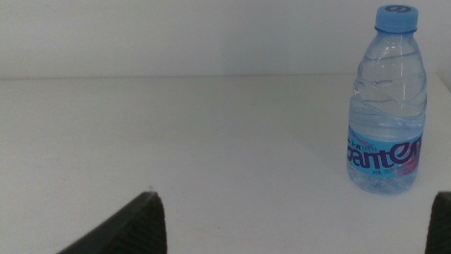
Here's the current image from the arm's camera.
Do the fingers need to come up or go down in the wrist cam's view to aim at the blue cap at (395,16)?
up
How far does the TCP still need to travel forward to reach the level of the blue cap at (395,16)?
9.5 inches
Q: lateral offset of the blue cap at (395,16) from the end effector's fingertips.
right by 3.5 inches
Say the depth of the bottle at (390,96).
14.2 inches
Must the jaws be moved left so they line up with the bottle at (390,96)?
no
